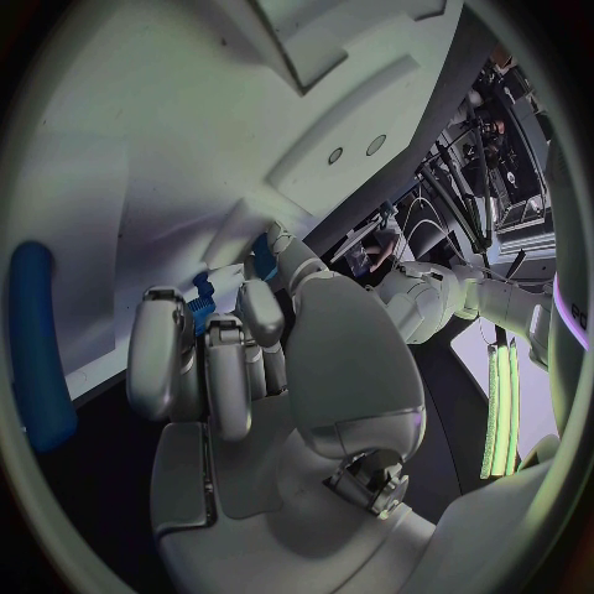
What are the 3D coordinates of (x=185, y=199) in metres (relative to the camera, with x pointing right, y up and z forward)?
(-0.049, 0.036, 0.062)

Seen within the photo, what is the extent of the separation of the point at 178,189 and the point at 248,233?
0.060 m

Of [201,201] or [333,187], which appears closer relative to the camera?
[201,201]

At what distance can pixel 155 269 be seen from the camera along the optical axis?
80mm

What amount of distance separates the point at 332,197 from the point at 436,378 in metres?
2.282

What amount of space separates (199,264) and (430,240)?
5.049ft

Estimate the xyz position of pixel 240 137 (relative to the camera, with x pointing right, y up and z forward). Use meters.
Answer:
(-0.022, 0.055, 0.057)

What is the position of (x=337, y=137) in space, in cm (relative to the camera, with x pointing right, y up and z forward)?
(2.7, 7.7, 8.1)

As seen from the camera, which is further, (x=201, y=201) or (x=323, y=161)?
(x=323, y=161)

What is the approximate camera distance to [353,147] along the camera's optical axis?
9.9 centimetres

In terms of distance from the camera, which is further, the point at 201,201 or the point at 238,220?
the point at 238,220

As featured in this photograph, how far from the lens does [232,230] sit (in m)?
0.099

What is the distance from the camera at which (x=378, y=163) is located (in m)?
0.152

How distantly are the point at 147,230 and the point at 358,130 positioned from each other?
0.129 m

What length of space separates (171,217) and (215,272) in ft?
0.281

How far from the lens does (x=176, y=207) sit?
0.202 ft

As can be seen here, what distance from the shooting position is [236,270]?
17.8cm

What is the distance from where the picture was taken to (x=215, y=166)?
0.061 meters

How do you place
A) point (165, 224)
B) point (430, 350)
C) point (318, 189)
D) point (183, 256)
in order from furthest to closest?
1. point (430, 350)
2. point (318, 189)
3. point (183, 256)
4. point (165, 224)

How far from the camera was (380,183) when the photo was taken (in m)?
0.272

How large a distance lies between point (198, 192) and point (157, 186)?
21mm

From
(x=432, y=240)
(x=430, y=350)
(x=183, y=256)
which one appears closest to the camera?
(x=183, y=256)

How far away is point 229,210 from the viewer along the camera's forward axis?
0.092 m
